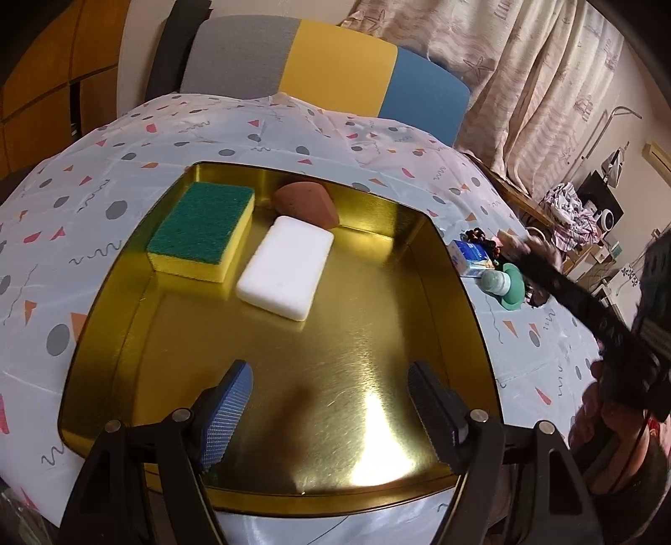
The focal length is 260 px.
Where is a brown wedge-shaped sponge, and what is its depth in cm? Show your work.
Location: (306, 203)
Opposite edges: (274, 192), (336, 210)
Apparent span = √((336 − 274)² + (210 − 192)²) = 65 px
Actual span ≈ 6.6 cm
Depth = focal length × actual span ÷ apparent span = 260 × 6.6 ÷ 65 = 26.4 cm
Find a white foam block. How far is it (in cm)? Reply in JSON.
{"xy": [285, 266], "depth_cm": 20.2}
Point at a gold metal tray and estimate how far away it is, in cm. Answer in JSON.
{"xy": [420, 268], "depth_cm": 28.9}
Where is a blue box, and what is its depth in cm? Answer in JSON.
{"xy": [470, 256], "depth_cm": 33.2}
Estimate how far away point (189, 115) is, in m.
0.398
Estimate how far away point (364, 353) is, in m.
0.205
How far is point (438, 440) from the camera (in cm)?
7.3
